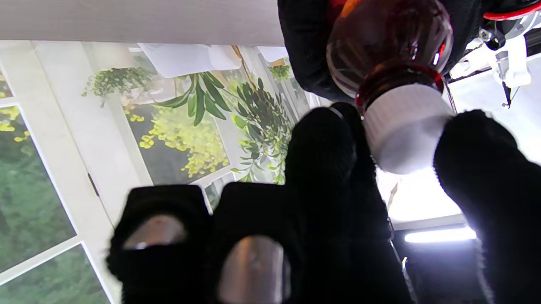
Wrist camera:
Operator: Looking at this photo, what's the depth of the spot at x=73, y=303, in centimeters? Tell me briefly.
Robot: The spot at x=73, y=303 has a depth from the camera of 41.4 centimeters.
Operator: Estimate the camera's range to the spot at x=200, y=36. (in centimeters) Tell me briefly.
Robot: The spot at x=200, y=36 sits 62.8 centimeters from the camera.
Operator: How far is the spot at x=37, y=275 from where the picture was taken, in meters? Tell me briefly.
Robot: Measured from the camera, the spot at x=37, y=275 is 0.390 meters away.
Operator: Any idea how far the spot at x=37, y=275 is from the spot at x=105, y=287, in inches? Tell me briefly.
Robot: The straight-line distance between the spot at x=37, y=275 and the spot at x=105, y=287 is 3.6 inches.
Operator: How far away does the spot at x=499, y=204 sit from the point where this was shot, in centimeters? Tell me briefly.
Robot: The spot at x=499, y=204 appears at a camera distance of 6.0 centimeters.
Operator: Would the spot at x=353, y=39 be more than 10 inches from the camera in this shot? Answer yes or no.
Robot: No.
